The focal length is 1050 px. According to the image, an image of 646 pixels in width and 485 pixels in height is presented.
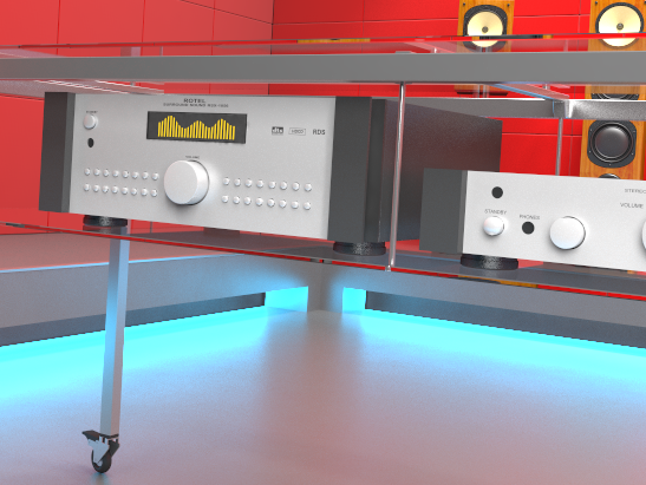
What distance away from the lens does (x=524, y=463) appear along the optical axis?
7.07ft

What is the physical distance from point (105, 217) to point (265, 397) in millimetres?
1378

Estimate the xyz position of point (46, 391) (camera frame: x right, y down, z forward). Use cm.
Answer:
(-65, 35, 244)

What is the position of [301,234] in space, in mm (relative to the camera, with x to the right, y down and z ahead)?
(-22, -9, 1062)

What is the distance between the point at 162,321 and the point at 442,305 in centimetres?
114

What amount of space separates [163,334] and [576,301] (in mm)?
1405

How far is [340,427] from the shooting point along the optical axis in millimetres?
2319

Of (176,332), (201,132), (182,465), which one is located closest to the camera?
(201,132)

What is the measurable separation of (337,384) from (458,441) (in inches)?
21.9

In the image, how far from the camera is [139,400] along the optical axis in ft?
7.94

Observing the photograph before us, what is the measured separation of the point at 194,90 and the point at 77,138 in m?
3.47

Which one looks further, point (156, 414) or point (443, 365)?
point (443, 365)

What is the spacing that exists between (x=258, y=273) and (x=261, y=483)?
1.88 metres

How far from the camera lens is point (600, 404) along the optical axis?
2.77 m

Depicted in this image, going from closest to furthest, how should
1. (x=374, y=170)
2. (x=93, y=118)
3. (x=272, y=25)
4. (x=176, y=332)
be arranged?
(x=374, y=170) → (x=93, y=118) → (x=176, y=332) → (x=272, y=25)

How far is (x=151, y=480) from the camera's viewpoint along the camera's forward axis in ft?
6.03

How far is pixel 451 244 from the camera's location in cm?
97

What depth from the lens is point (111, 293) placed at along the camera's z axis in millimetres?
1813

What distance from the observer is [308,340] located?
342cm

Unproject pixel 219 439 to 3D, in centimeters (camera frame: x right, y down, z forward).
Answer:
(-21, 40, 214)

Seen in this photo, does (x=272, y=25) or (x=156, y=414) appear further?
(x=272, y=25)

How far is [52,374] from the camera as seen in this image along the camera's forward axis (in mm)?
2622

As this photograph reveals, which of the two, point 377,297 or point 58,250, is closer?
point 58,250
